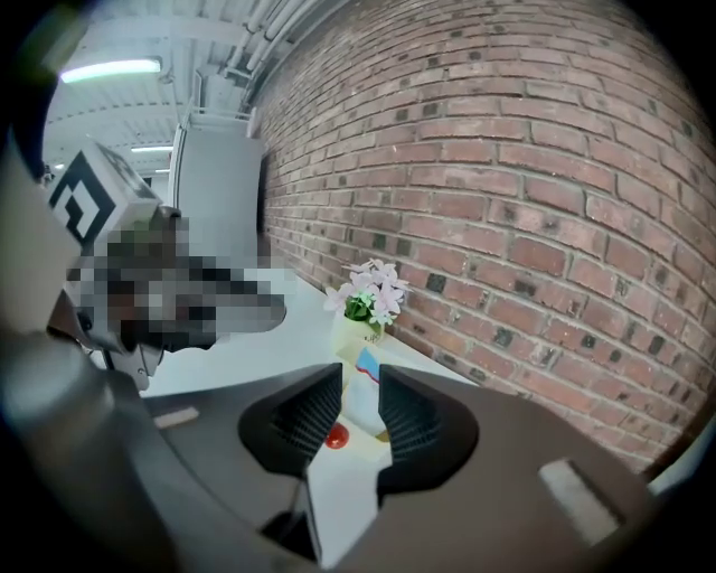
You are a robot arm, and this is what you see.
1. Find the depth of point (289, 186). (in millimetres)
Approx. 738 mm
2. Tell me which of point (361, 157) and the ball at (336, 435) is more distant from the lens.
Point (361, 157)
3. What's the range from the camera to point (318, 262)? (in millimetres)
Approx. 653 mm
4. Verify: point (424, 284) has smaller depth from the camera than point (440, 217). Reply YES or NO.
NO
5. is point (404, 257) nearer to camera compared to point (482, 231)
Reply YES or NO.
NO
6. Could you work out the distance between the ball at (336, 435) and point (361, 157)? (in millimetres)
Approx. 605 mm
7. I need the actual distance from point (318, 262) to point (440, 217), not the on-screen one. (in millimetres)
Approx. 473 mm
